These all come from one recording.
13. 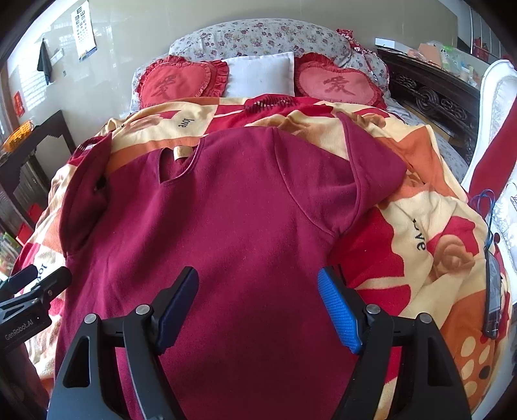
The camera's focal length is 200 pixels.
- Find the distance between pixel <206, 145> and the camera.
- By my estimate, pixel <206, 145> is 26.3 cm from the camera.
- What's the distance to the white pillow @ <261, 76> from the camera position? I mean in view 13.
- The white pillow @ <261, 76> has a depth from the camera of 62.1 cm.
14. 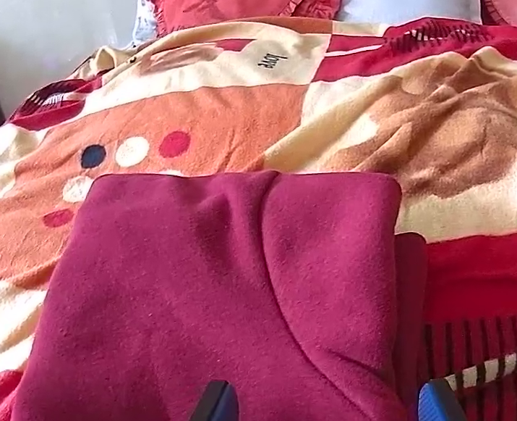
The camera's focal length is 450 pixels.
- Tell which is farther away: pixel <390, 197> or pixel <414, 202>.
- In terms of distance to the camera, between pixel <390, 197> and pixel <414, 202> the larger belongs to pixel <414, 202>.
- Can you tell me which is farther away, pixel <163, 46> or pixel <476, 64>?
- From the camera's viewpoint, the farther of pixel <163, 46> and pixel <476, 64> is pixel <163, 46>.
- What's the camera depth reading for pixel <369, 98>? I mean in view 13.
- The depth at pixel <369, 98> is 61.4 cm.
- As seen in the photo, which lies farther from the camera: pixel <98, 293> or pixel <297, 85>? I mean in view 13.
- Between pixel <98, 293> and pixel <297, 85>, the more distant from the lens is pixel <297, 85>.
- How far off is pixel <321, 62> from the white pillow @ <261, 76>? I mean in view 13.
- The segment joining the white pillow @ <261, 76> and pixel <321, 62> has a length of 31.9 cm.
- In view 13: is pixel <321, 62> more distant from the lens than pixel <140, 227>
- yes
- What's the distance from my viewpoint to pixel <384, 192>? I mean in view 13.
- The z-distance from the camera to pixel <384, 192> is 22.0 cm.
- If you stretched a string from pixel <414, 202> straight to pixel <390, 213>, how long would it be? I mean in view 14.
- The estimated distance from pixel <390, 213> to pixel <414, 202> is 8.2 cm.
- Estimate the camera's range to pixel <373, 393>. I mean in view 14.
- Along the camera's viewing axis, pixel <373, 393> is 14.1 cm out.
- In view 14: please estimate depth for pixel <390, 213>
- From where the picture was taken, pixel <390, 213> is about 20.8 cm away.
